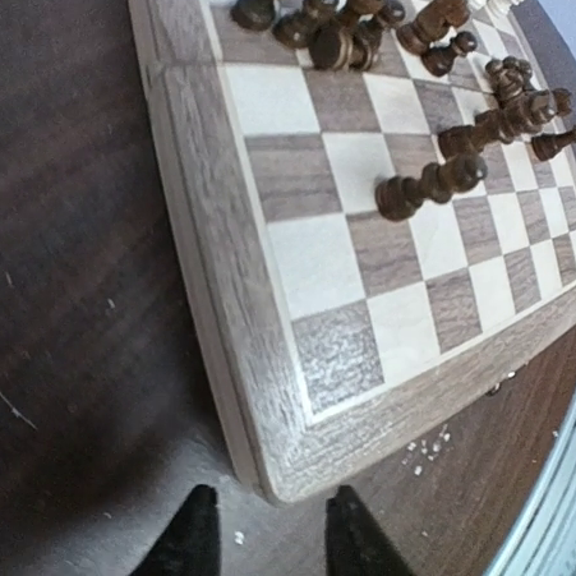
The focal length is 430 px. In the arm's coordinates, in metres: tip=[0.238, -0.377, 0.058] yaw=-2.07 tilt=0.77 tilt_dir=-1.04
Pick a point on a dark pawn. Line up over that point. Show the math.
Dark pawn: pixel (438, 59)
Going straight down, the gripper lands at: (209, 465)
Error right in the image ≈ 0.091 m
Error up in the image ≈ 0.174 m
Image right, in the arm's axes = (cos(yaw), sin(yaw)) = (cos(-2.07), sin(-2.07)) = (-0.479, -0.878)
Image up, in the arm's axes = (-sin(yaw), cos(yaw)) = (0.878, -0.479)
Move = error right * image right + error up * image up = 0.091 * (-0.479, -0.878) + 0.174 * (0.878, -0.479) = (0.109, -0.163) m
Target = tip + move = (0.238, -0.377) + (0.109, -0.163) = (0.347, -0.540) m
Distance to move = sqrt(0.109^2 + (-0.163)^2) = 0.196 m
Already lined up (within 0.02 m)? 0.196 >= 0.02, so no
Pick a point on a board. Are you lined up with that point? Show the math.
Board: pixel (353, 327)
Going straight down, the gripper lands at: (209, 465)
Error right in the image ≈ 0.040 m
Error up in the image ≈ 0.047 m
Image right, in the arm's axes = (cos(yaw), sin(yaw)) = (cos(-2.07), sin(-2.07)) = (-0.479, -0.878)
Image up, in the arm's axes = (-sin(yaw), cos(yaw)) = (0.878, -0.479)
Move = error right * image right + error up * image up = 0.040 * (-0.479, -0.878) + 0.047 * (0.878, -0.479) = (0.022, -0.058) m
Target = tip + move = (0.238, -0.377) + (0.022, -0.058) = (0.260, -0.435) m
Distance to move = sqrt(0.022^2 + (-0.058)^2) = 0.062 m
Lined up (within 0.02 m)? 0.062 >= 0.02, so no
